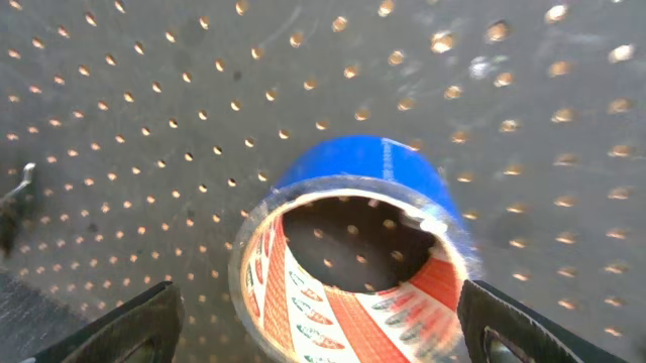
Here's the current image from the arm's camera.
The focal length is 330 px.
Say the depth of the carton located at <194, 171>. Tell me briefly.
The camera can't see the carton from here.
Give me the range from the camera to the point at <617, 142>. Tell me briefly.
Approximately 121 mm.
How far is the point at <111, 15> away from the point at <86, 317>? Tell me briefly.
Close to 232 mm.
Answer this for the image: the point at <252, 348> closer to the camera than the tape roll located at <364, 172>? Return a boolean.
False
